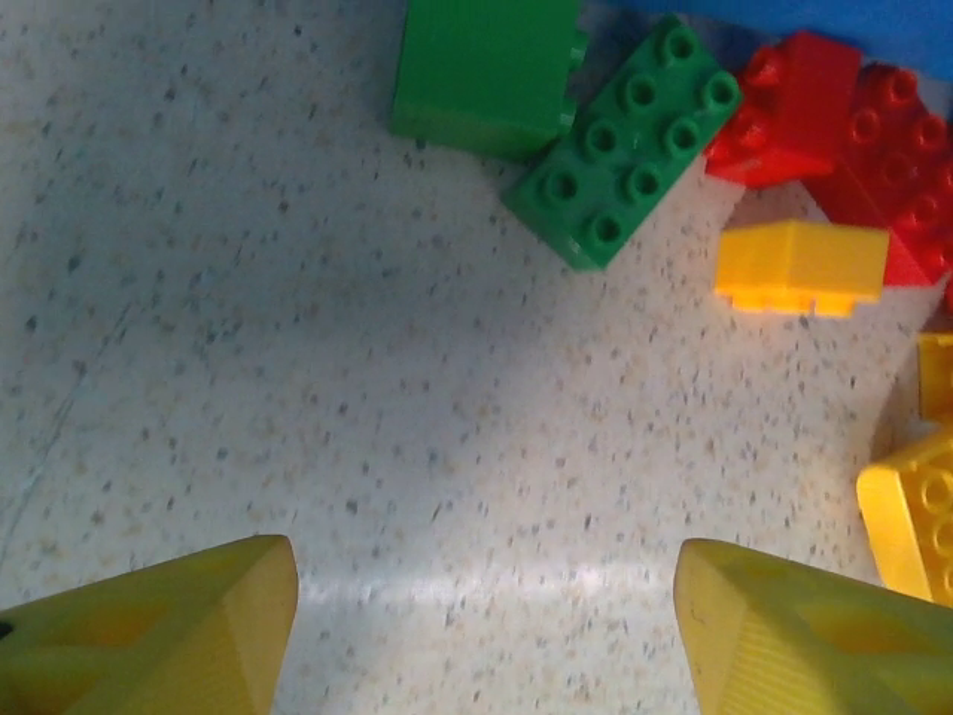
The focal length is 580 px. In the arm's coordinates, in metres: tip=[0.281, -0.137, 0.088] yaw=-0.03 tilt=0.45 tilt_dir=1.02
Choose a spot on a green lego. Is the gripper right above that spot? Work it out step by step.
Green lego: at (600, 182)
Where the gripper would land: (424, 451)
Error right in the picture ≈ 0.045 m
Error up in the picture ≈ 0.075 m
Picture right, in the arm's axes = (cos(yaw), sin(yaw)) = (cos(-0.03), sin(-0.03)) = (1.000, -0.030)
Picture up, in the arm's axes = (-sin(yaw), cos(yaw)) = (0.030, 1.000)
Move = error right · picture right + error up · picture up = 0.045 · (1.000, -0.030) + 0.075 · (0.030, 1.000) = (0.047, 0.074) m
New position = tip + move = (0.281, -0.137) + (0.047, 0.074) = (0.328, -0.063) m
Distance to move = √(0.047² + 0.074²) = 0.088 m
Lined up (within 0.02 m)? 0.088 ≥ 0.02, so no
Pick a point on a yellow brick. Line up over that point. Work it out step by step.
Yellow brick: at (789, 267)
Where the gripper would land: (424, 451)
Error right in the picture ≈ 0.093 m
Error up in the picture ≈ 0.053 m
Picture right, in the arm's axes = (cos(yaw), sin(yaw)) = (cos(-0.03), sin(-0.03)) = (1.000, -0.030)
Picture up, in the arm's axes = (-sin(yaw), cos(yaw)) = (0.030, 1.000)
Move = error right · picture right + error up · picture up = 0.093 · (1.000, -0.030) + 0.053 · (0.030, 1.000) = (0.095, 0.050) m
New position = tip + move = (0.281, -0.137) + (0.095, 0.050) = (0.376, -0.087) m
Distance to move = √(0.095² + 0.050²) = 0.107 m
Lined up before moving (within 0.02 m)? 0.107 ≥ 0.02, so no
